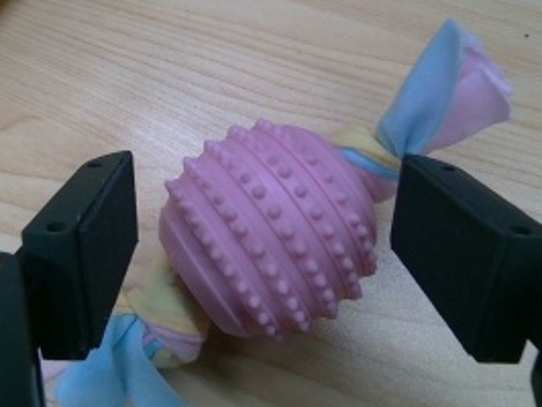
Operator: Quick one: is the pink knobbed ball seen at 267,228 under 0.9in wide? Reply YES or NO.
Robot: NO
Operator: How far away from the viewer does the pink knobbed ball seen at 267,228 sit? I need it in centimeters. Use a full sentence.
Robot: Relative to the camera, the pink knobbed ball seen at 267,228 sits at a depth of 9cm.
